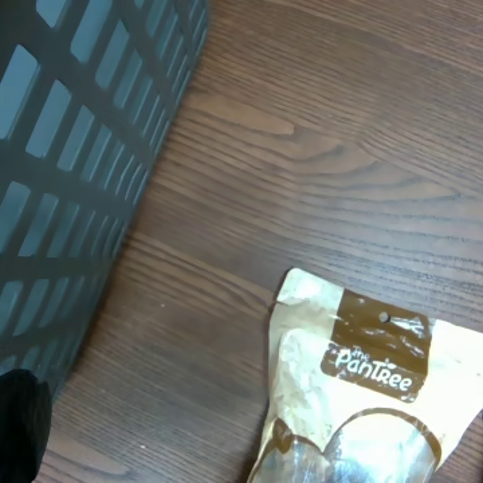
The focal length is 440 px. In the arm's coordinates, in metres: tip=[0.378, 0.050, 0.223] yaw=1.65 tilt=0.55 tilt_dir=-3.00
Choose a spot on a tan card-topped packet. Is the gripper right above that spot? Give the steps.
Tan card-topped packet: at (380, 370)
Where the gripper would land: (261, 318)
Offset right in the image ≈ 0.083 m
Offset up in the image ≈ -0.034 m
Image right, in the arm's axes = (cos(yaw), sin(yaw)) = (cos(1.65), sin(1.65)) = (-0.079, 0.997)
Image up, in the arm's axes = (-sin(yaw), cos(yaw)) = (-0.997, -0.079)
Move = offset right × image right + offset up × image up = 0.083 × (-0.079, 0.997) + (-0.034) × (-0.997, -0.079) = (0.027, 0.085) m
New position = tip + move = (0.378, 0.050) + (0.027, 0.085) = (0.405, 0.135) m
Distance to move = √(0.027² + 0.085²) = 0.089 m
Lined up (within 0.02 m)? 0.089 ≥ 0.02, so no
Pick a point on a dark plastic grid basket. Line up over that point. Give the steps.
Dark plastic grid basket: at (2, 101)
Where the gripper would land: (261, 318)
Offset right in the image ≈ -0.076 m
Offset up in the image ≈ 0.078 m
Image right, in the arm's axes = (cos(yaw), sin(yaw)) = (cos(1.65), sin(1.65)) = (-0.079, 0.997)
Image up, in the arm's axes = (-sin(yaw), cos(yaw)) = (-0.997, -0.079)
Move = offset right × image right + offset up × image up = -0.076 × (-0.079, 0.997) + 0.078 × (-0.997, -0.079) = (-0.072, -0.082) m
New position = tip + move = (0.378, 0.050) + (-0.072, -0.082) = (0.306, -0.032) m
Distance to move = √((-0.072)² + (-0.082)²) = 0.109 m
Already lined up (within 0.02 m)? 0.109 ≥ 0.02, so no
